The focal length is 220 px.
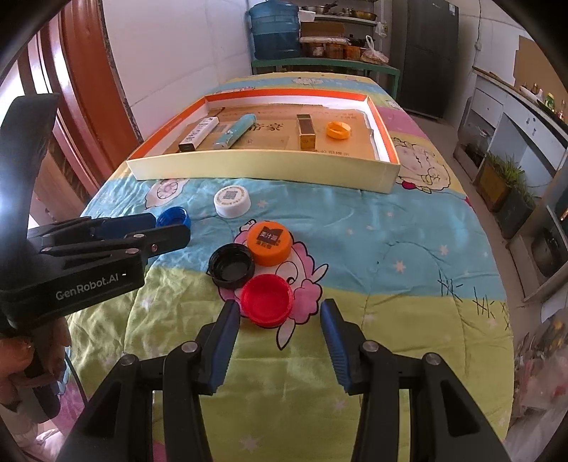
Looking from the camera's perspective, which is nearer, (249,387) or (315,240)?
(249,387)

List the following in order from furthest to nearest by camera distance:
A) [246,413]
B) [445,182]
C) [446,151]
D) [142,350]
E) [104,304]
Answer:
[446,151] > [445,182] > [104,304] > [142,350] > [246,413]

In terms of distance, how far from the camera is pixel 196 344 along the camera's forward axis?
0.075m

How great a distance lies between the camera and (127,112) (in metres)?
0.258

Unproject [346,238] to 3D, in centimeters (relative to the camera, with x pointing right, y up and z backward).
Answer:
(4.7, 0.7, -15.4)

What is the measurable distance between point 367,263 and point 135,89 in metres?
0.464

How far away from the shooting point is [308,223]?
164 millimetres

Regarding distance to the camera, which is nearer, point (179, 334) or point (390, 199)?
point (179, 334)

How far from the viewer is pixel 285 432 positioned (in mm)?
86

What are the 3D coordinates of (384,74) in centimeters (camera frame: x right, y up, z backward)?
(109.0, 184.1, -155.8)

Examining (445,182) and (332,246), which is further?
(445,182)

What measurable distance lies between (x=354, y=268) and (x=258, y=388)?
3.80 inches

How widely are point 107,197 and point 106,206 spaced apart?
2.4 cm

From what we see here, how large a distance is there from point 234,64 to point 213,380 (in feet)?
3.369

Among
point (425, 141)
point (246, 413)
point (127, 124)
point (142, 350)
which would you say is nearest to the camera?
point (246, 413)

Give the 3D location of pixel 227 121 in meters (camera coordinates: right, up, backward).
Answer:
(-0.087, 0.200, -0.295)

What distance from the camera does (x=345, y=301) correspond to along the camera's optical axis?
128mm

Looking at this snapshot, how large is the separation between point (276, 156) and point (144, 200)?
5.87 inches

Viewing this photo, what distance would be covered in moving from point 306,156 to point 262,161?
0.040 metres

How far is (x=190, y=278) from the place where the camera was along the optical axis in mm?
145

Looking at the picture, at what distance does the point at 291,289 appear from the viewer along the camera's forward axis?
13.6 cm

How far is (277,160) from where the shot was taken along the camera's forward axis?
7.04 inches

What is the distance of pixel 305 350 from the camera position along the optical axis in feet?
0.371
